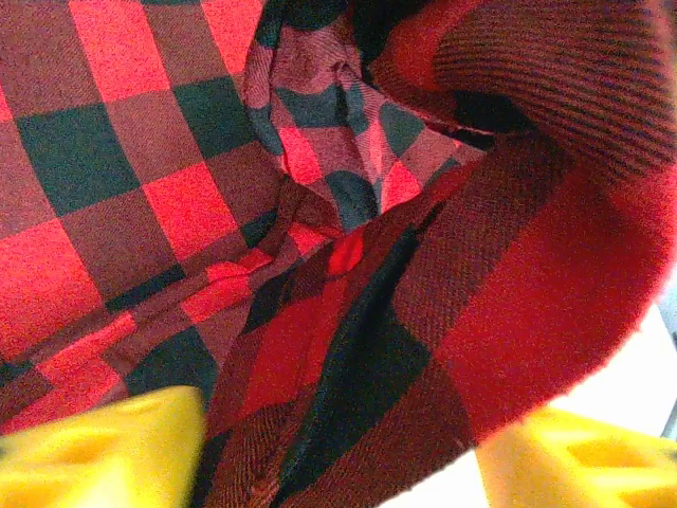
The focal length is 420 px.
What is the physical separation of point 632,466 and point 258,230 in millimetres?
199

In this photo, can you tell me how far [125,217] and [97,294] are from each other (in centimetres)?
3.9

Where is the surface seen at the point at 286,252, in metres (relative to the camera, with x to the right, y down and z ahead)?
(-0.025, -0.003, 0.228)

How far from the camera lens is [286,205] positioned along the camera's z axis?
24.3cm

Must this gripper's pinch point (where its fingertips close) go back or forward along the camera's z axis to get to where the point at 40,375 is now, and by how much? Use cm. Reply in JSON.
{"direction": "forward", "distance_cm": 6.4}

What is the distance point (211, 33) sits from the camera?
251 millimetres

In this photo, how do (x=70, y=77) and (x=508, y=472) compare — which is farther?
(x=70, y=77)

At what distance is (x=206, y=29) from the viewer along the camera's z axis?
25.0 centimetres

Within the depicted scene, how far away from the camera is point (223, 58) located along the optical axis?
0.251 meters

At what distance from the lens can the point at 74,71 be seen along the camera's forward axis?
20.0cm

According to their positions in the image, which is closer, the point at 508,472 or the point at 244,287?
the point at 508,472

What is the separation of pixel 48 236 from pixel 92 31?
0.360 feet

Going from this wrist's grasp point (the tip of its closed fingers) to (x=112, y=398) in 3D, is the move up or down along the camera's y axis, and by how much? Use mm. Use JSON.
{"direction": "down", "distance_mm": 22}

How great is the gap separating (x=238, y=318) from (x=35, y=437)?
0.141 m

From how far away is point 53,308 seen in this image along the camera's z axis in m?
0.171

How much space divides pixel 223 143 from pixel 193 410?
6.91 inches

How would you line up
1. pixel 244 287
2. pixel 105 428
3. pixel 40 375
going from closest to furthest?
1. pixel 105 428
2. pixel 40 375
3. pixel 244 287

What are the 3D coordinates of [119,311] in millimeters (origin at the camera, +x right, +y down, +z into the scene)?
(-94, 24, 183)

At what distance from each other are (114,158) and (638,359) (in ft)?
1.967

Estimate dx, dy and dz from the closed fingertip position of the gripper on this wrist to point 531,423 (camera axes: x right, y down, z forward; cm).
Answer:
(3.5, -0.5, -2.0)

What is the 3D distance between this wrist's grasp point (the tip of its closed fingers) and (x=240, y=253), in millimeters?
149

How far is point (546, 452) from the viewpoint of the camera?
0.065 m

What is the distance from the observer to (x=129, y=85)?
0.215 metres

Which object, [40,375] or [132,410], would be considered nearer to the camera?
[132,410]

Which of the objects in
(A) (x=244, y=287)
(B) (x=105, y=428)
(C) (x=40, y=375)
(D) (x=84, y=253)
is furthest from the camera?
(A) (x=244, y=287)

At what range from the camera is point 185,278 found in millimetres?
203

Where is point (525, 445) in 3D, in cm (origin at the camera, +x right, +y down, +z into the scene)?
(3.4, 3.2, 7.1)
